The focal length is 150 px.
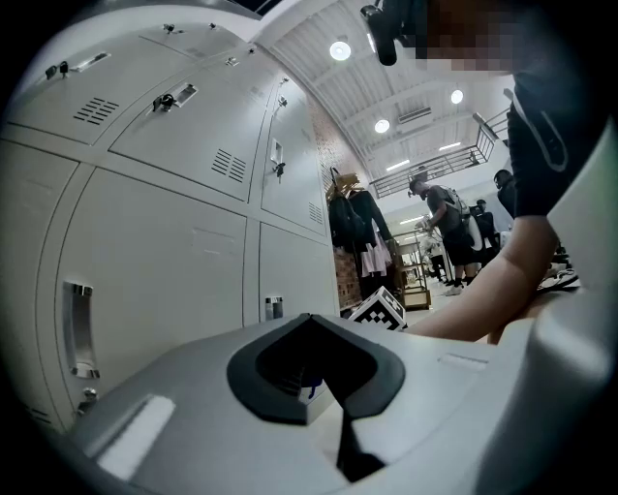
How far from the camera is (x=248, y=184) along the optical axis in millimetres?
277

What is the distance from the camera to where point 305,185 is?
46.9 centimetres

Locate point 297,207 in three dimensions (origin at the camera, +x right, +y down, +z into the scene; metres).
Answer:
(-0.031, -0.111, 0.397)

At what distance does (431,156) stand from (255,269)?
5.850 metres

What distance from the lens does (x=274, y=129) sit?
40.5cm

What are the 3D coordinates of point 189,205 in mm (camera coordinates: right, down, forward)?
(-177, -62, 176)

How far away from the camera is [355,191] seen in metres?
1.646

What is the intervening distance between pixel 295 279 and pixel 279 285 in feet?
0.167

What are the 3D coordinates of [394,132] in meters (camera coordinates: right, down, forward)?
(2.592, -3.482, 3.344)

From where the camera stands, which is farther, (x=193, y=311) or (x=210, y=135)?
(x=210, y=135)

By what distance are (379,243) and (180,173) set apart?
2.000 metres

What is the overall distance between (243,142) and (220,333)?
0.391 m

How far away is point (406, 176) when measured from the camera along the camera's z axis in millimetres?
3988

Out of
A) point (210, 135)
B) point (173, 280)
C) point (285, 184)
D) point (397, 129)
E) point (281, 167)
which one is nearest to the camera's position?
point (173, 280)

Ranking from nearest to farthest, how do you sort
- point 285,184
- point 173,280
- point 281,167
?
point 173,280, point 281,167, point 285,184

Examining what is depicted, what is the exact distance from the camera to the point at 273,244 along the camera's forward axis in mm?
295

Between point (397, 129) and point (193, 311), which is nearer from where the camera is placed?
point (193, 311)

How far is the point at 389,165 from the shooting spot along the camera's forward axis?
403.7 centimetres

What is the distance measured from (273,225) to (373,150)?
509.4 cm

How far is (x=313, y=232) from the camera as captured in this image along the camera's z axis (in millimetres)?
427

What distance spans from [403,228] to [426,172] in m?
2.195

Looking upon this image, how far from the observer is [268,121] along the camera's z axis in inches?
15.31
